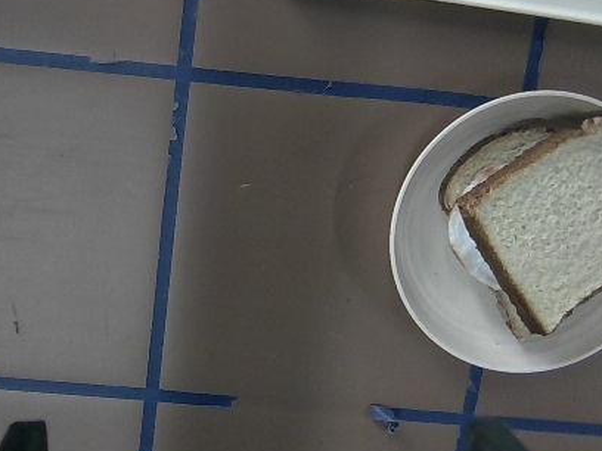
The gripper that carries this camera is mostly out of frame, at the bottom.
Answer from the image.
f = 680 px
[INFO] planar end effector move to the bread at <562, 220> (inches; use signs: + is right and up): [+9, +0]
[INFO] depth reading for the bread at <562, 220> (inches): 18
